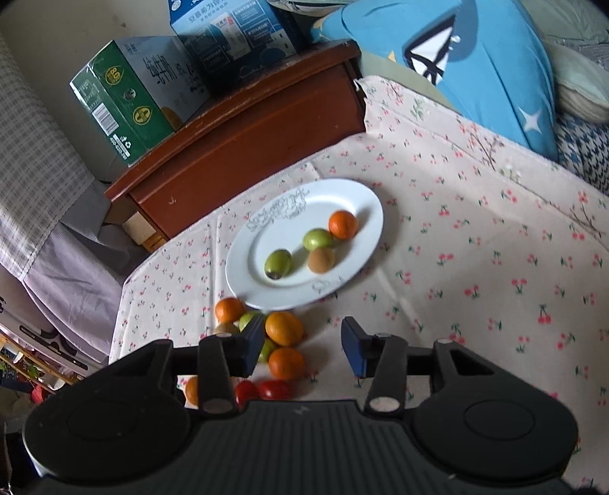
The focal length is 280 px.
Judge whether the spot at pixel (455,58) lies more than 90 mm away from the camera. yes
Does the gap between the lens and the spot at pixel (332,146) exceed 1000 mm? no
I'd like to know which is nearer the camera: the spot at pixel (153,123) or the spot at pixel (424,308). the spot at pixel (424,308)
